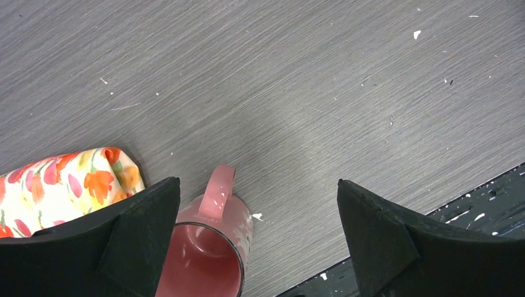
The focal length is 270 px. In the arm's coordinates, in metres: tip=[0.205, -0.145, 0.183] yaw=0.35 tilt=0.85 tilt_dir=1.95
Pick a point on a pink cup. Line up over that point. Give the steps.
Pink cup: at (208, 250)
Going straight down, the gripper lands at: (264, 161)
Error right in the image ~ -0.066 m
Error up in the image ~ -0.107 m
Image right, in the arm's axes = (cos(yaw), sin(yaw)) = (cos(0.35), sin(0.35)) = (0.939, 0.343)
Image up, in the arm's axes = (-sin(yaw), cos(yaw)) = (-0.343, 0.939)
Move = error right * image right + error up * image up = -0.066 * (0.939, 0.343) + (-0.107) * (-0.343, 0.939) = (-0.025, -0.123) m
Target = tip + move = (0.205, -0.145) + (-0.025, -0.123) = (0.180, -0.268) m
Length of the move = sqrt((-0.025)**2 + (-0.123)**2) = 0.126 m
Lined up to begin with (within 0.02 m)? 0.126 >= 0.02, so no
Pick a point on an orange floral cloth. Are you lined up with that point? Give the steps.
Orange floral cloth: at (60, 188)
Going straight down, the gripper lands at: (264, 161)
Error right in the image ~ -0.216 m
Error up in the image ~ -0.026 m
Image right, in the arm's axes = (cos(yaw), sin(yaw)) = (cos(0.35), sin(0.35)) = (0.939, 0.343)
Image up, in the arm's axes = (-sin(yaw), cos(yaw)) = (-0.343, 0.939)
Move = error right * image right + error up * image up = -0.216 * (0.939, 0.343) + (-0.026) * (-0.343, 0.939) = (-0.194, -0.099) m
Target = tip + move = (0.205, -0.145) + (-0.194, -0.099) = (0.011, -0.244) m
Length of the move = sqrt((-0.194)**2 + (-0.099)**2) = 0.218 m
Lined up (within 0.02 m)? 0.218 >= 0.02, so no
